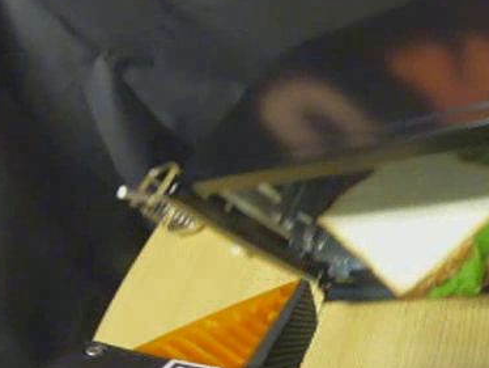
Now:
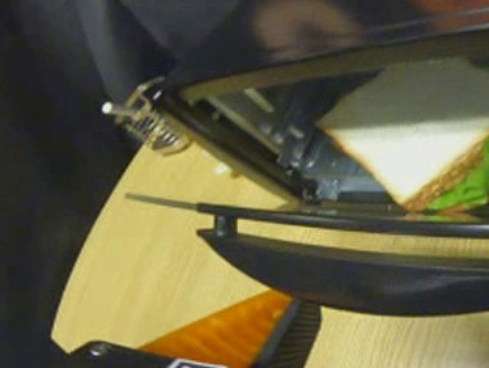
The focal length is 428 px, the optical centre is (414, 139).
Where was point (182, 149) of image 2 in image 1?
[197, 232]
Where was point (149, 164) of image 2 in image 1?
[166, 242]
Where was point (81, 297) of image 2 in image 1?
hidden
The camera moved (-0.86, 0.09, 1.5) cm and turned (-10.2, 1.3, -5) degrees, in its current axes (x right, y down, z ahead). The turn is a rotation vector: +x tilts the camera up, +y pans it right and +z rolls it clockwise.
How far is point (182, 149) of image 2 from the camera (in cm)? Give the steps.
Match in image 1: (197, 232)
Lens distortion: too large to triangulate
Estimated depth: about 60.5 cm
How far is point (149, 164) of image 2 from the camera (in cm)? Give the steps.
Match in image 1: (166, 242)
Lens distortion: too large to triangulate
Estimated depth: about 61.8 cm
